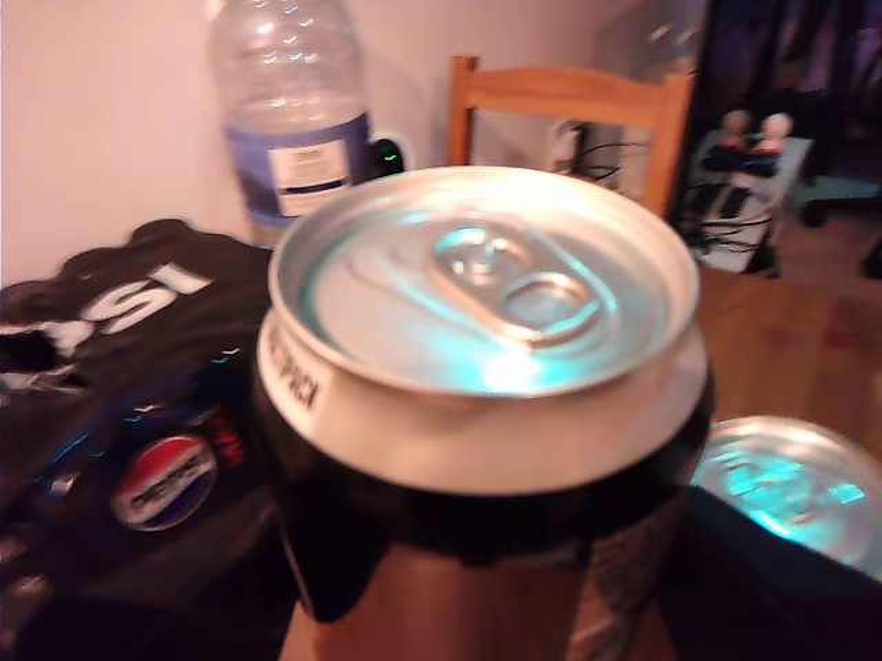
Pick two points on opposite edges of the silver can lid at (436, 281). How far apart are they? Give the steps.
True size ~ 5.1 cm
Endpoints: (270, 281), (698, 281)
Size in pixels = 698 - 270 = 428 px
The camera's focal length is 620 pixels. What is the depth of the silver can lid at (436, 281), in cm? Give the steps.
Depth = focal length * true size / size in pixels = 620 * 5.1 / 428 = 7.4 cm
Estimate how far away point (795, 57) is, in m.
2.491
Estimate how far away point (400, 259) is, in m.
0.079
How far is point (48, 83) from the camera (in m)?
0.504
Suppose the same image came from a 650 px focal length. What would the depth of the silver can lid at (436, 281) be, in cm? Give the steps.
Depth = focal length * true size / size in pixels = 650 * 5.1 / 428 = 7.7 cm
